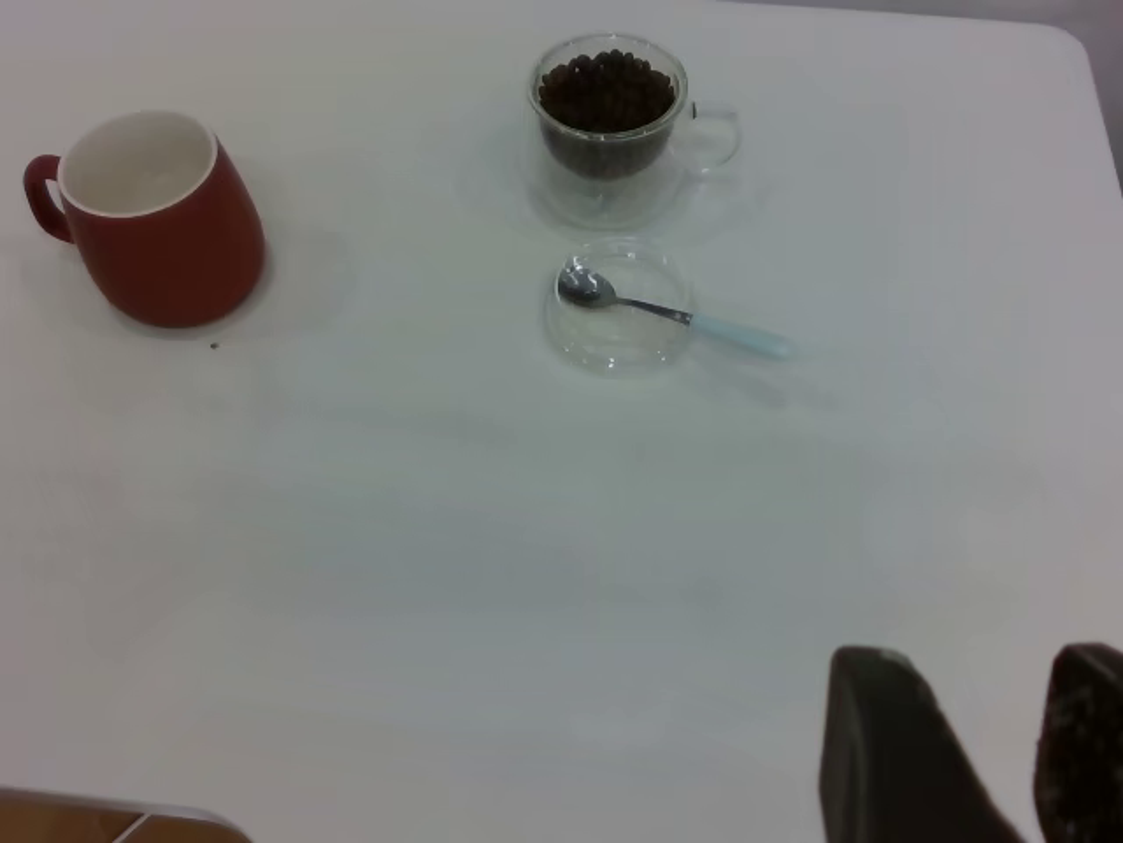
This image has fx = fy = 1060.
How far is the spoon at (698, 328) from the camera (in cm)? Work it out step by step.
True size: about 13.2 cm
Endpoints: (558, 275), (780, 359)
Apparent size = sqrt((780 - 558)^2 + (359 - 275)^2) = 237 px
Distance = focal length * true size / apparent size = 1060 * 13.2 / 237 = 59.0 cm
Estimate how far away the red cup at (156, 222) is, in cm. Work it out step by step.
True size: about 8.8 cm
Endpoints: (85, 260), (240, 179)
Apparent size = sqrt((240 - 85)^2 + (260 - 179)^2) = 175 px
Distance = focal length * true size / apparent size = 1060 * 8.8 / 175 = 53.3 cm
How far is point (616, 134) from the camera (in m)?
0.567
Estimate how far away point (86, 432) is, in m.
0.552
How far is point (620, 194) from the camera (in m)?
0.641
